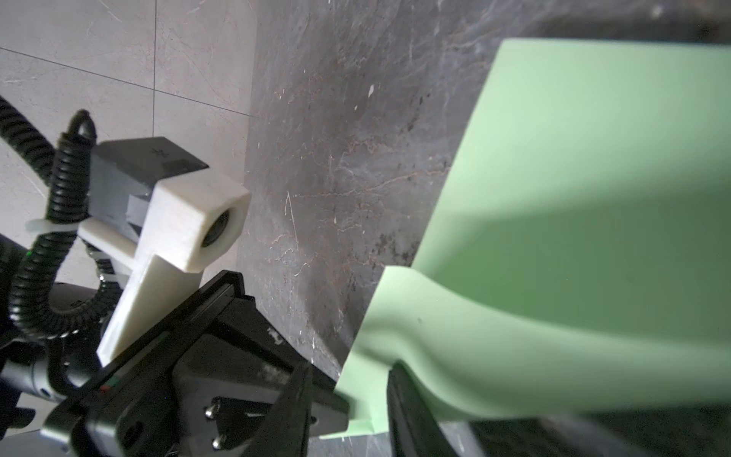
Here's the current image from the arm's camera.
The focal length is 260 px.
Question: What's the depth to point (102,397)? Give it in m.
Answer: approximately 0.096 meters

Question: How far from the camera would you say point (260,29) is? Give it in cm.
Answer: approximately 46.1 centimeters

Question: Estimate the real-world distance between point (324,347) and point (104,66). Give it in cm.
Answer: approximately 64.7 centimeters

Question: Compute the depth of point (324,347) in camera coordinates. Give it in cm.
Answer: approximately 18.2 centimeters

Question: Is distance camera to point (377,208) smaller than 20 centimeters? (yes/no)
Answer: yes

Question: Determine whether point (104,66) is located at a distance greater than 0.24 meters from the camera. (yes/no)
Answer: yes

